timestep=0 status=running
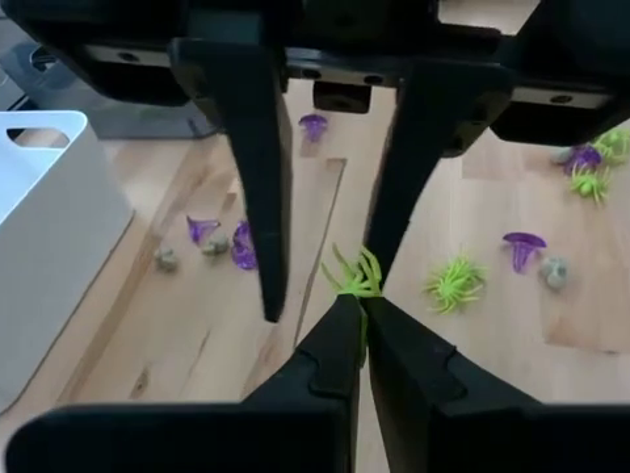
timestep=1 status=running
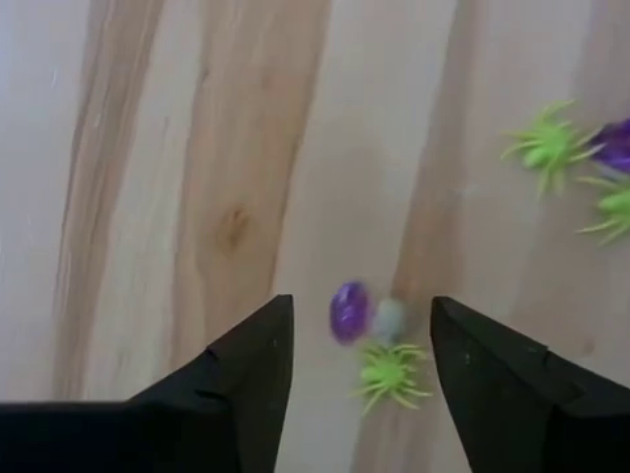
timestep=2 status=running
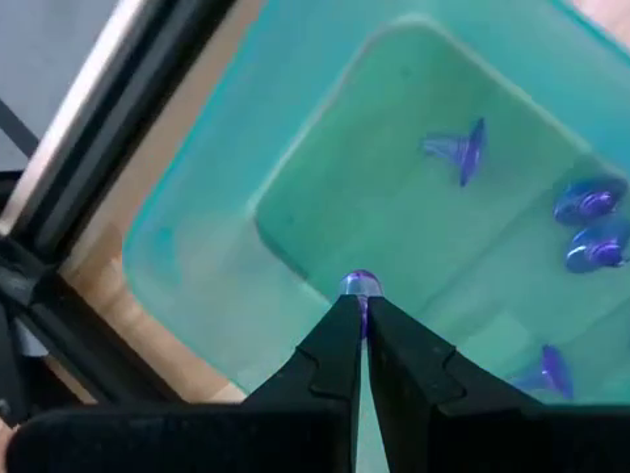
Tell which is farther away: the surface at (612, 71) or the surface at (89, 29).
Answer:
surface at (89, 29)
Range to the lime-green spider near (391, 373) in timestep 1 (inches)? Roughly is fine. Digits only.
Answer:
7
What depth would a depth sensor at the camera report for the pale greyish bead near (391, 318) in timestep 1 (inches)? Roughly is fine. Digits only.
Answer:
6
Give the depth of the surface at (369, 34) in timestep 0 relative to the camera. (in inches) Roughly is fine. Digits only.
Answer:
5
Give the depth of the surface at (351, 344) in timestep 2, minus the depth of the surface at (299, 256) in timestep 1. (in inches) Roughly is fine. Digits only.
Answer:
-3
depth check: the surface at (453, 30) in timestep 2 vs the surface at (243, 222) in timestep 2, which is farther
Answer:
surface at (243, 222) in timestep 2
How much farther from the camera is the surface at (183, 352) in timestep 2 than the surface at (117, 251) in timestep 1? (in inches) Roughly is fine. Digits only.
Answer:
2
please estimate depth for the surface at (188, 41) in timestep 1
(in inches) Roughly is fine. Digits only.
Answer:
6
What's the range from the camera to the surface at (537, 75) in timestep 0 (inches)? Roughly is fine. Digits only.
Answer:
5
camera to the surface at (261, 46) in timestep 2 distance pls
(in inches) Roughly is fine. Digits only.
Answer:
6
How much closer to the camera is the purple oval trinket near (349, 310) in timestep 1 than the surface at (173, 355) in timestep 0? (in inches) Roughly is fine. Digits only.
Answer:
3
